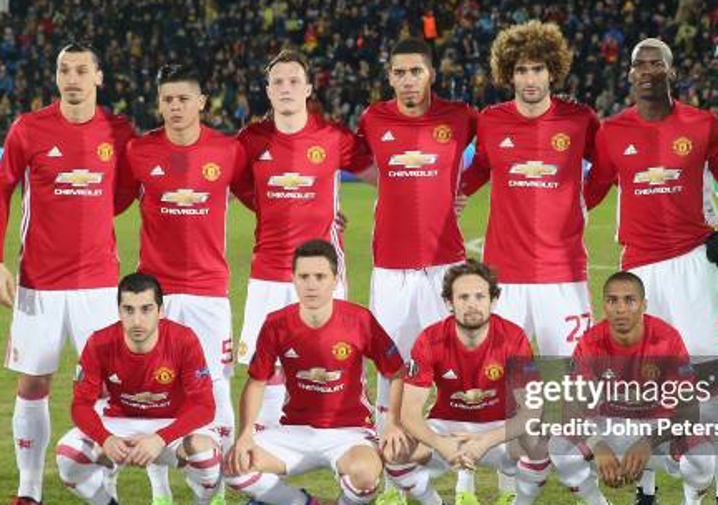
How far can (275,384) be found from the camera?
8.22 meters

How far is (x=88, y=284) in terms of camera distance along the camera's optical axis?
8222mm

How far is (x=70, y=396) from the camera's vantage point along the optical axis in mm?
11496

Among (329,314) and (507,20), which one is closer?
(329,314)

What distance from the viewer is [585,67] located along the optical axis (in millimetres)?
33478

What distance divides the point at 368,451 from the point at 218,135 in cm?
192

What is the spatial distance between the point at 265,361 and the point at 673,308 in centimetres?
203

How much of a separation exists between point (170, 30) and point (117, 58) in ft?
4.50

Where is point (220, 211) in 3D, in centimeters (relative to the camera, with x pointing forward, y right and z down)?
(829, -71, -21)

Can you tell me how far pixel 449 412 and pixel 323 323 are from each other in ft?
2.46

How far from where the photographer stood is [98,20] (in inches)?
1483

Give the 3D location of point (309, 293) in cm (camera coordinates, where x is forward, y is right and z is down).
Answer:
(758, -23, 19)

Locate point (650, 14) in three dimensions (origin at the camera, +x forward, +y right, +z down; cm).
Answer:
(3495, 638, -522)

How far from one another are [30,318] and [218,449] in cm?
137

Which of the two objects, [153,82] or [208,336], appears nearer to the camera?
[208,336]

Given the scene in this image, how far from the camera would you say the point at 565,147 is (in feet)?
27.0

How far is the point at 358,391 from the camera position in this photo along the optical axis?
779 cm

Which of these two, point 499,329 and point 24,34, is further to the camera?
point 24,34

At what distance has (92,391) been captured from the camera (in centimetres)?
761

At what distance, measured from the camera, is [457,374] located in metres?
7.65

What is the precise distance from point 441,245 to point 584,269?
761mm
